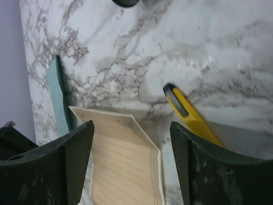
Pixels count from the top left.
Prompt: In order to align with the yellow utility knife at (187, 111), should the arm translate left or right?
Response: Right.

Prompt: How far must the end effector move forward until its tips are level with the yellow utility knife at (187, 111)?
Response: 0.5 in.

